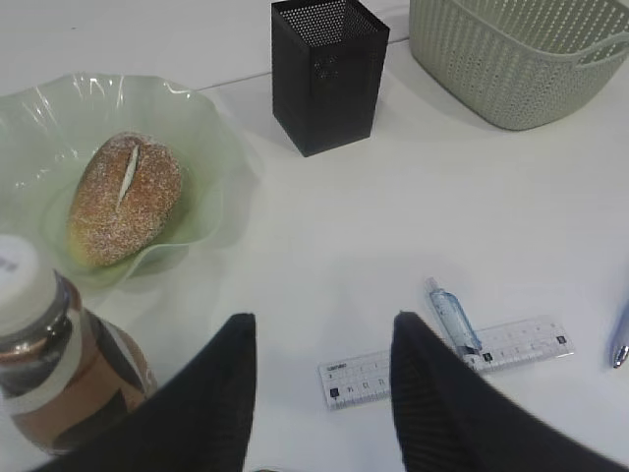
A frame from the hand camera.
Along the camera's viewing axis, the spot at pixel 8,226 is 14.2 inches out.
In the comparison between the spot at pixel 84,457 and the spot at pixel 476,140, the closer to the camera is the spot at pixel 84,457.
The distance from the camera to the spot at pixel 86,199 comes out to 12.4 inches.
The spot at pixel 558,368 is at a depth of 12.5 inches.
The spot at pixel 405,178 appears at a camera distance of 16.8 inches.
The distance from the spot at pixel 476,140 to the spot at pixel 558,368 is 9.0 inches.
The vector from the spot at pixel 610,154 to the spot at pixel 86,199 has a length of 17.8 inches.
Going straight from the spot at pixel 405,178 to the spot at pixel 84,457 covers 15.2 inches.
